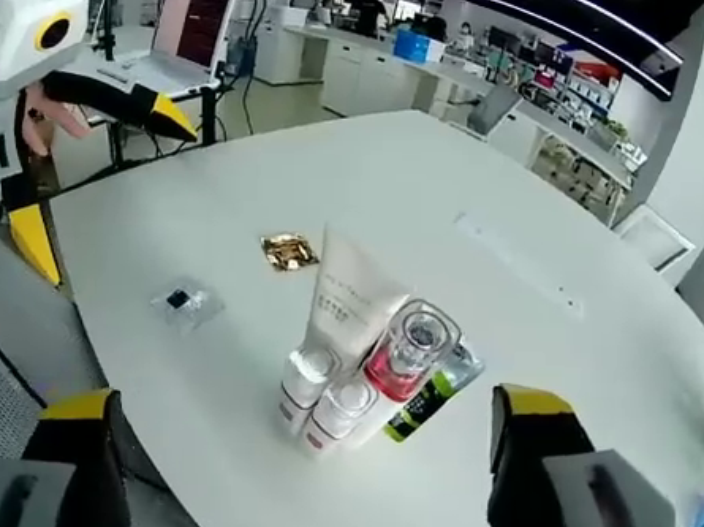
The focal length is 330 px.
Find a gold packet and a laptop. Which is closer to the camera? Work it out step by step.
Gold packet: pixel (288, 252), depth: about 44.0 cm
Laptop: pixel (185, 29), depth: about 57.7 cm
Compare the depths: 44.0 < 57.7
Closer: gold packet
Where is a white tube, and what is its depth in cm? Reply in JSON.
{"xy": [353, 299], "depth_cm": 18.8}
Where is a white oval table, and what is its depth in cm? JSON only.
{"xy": [518, 260], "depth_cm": 51.0}
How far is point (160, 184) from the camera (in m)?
0.519
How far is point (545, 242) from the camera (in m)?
0.573
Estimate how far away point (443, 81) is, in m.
2.670
